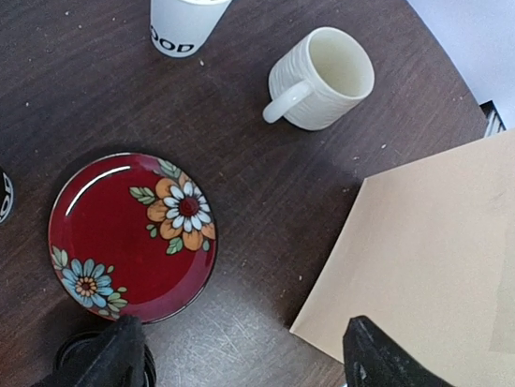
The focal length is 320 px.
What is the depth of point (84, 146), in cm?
28.5
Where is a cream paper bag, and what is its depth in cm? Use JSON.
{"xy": [432, 256], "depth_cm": 21.0}
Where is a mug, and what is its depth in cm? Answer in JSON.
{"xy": [331, 58], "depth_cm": 35.3}
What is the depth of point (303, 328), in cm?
30.0
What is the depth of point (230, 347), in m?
0.290
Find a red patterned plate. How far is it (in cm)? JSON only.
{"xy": [132, 232], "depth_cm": 27.8}
